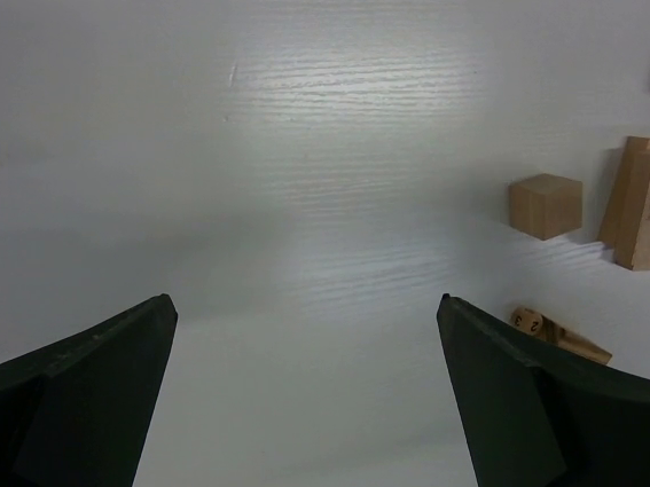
Prompt: Tell me the distance from the viewpoint to the spot at (x=336, y=183). Give it in inches.
Response: The camera is separated from the spot at (x=336, y=183) by 10 inches.

Prompt: Is it the case that the spot at (x=408, y=125) lies farther from the camera than the spot at (x=150, y=306)? Answer yes or no.
Response: Yes.

Prompt: What is the distance between the camera and the spot at (x=183, y=415)? Give it in inches.
Response: Measured from the camera, the spot at (x=183, y=415) is 10 inches away.

Prompt: Given the spot at (x=323, y=441) and the spot at (x=338, y=235), return the one farther from the camera.
Response: Comparing how far the spot at (x=323, y=441) and the spot at (x=338, y=235) are from the camera, the farther is the spot at (x=323, y=441).

Prompt: Check whether the distance from the camera to the spot at (x=77, y=282) is below 20 inches. Answer yes or no.
Response: Yes.

Prompt: Estimate the true distance between the spot at (x=323, y=441) and the spot at (x=336, y=183). Give it in inches.
Response: The real-world distance between the spot at (x=323, y=441) and the spot at (x=336, y=183) is approximately 7 inches.

